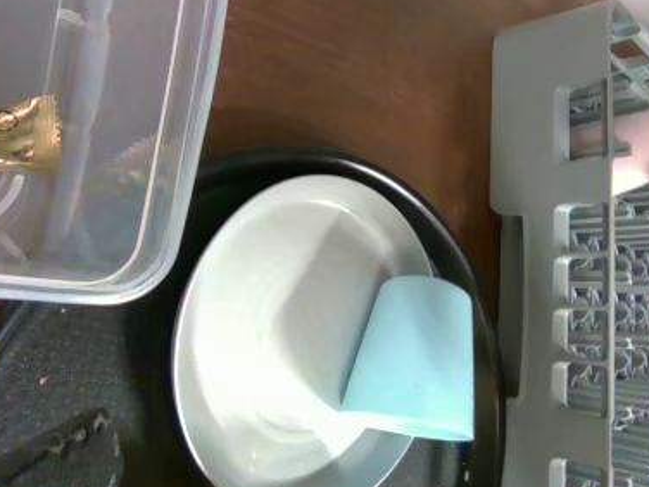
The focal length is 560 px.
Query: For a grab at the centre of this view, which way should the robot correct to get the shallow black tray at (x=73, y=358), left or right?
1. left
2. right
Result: 1. left
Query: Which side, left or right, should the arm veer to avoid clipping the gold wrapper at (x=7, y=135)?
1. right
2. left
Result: 1. right
